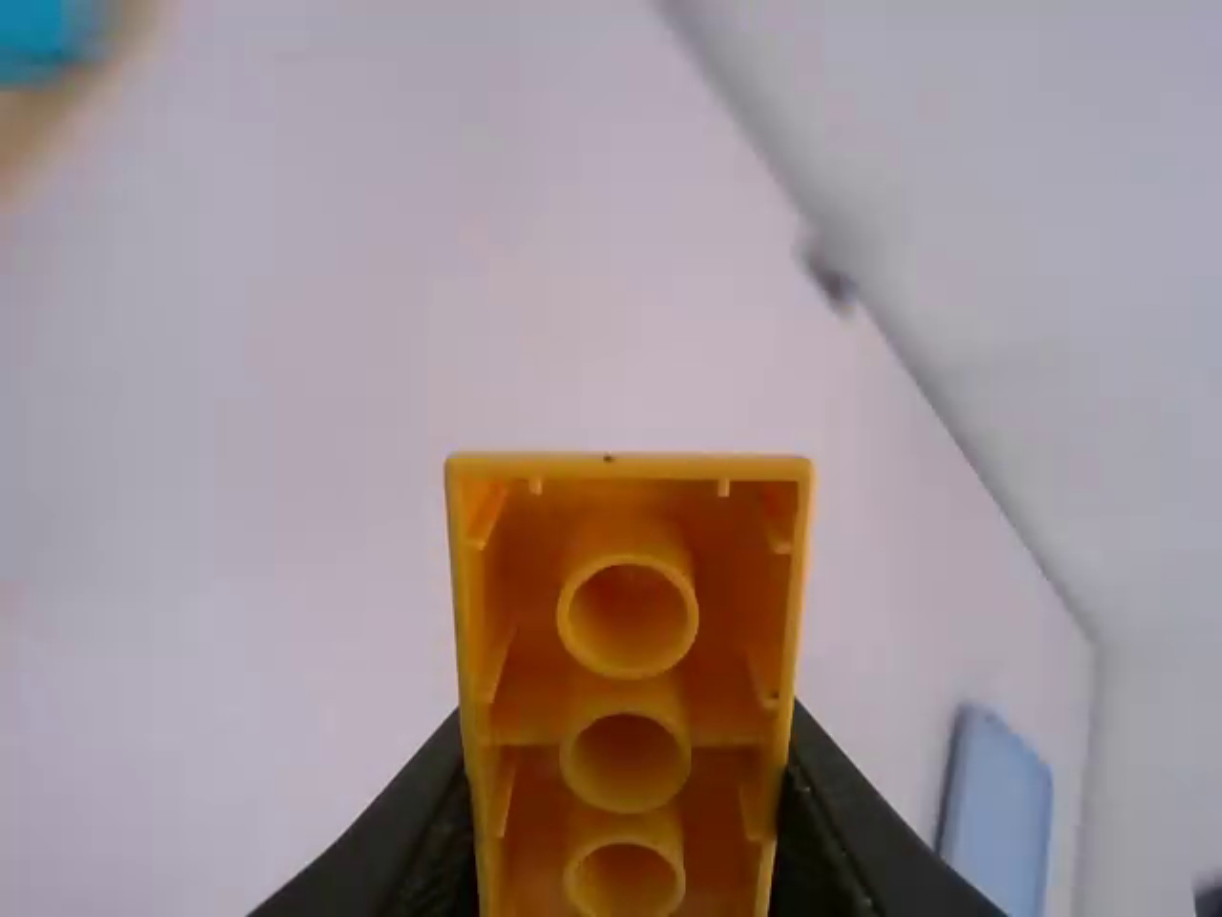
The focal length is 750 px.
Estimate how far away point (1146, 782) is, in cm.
88.2
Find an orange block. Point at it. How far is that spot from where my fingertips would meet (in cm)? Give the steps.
Where the fingertips would meet: at (631, 736), depth ~ 9.5 cm
Orange block: at (631, 583), depth ~ 7.8 cm
Forward = object depth - fingertip depth = 7.8 - 9.5 = -1.7 cm
Right of the fingertips ~ 0.0 cm
Down from the fingertips ~ -2.2 cm
Straight-line distance = sqrt(forward**2 + right**2 + down**2) = sqrt((-1.7)**2 + 0.0**2 + (-2.2)**2) = 2.8 cm
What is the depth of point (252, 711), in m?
0.25
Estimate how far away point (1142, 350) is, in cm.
56.2
